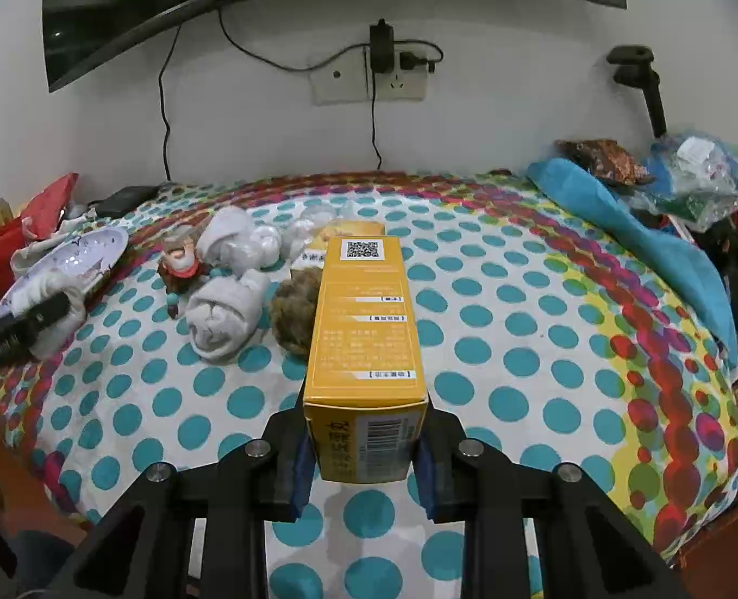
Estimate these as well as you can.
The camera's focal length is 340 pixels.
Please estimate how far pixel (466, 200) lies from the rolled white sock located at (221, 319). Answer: 32.4 cm
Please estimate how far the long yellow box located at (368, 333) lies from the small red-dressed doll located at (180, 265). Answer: 22.4 cm
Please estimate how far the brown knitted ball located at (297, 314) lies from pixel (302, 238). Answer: 12.1 cm
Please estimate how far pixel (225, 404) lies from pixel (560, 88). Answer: 57.8 cm
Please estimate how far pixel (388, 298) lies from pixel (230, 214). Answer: 26.0 cm
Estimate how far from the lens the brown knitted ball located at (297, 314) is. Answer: 18.8 cm
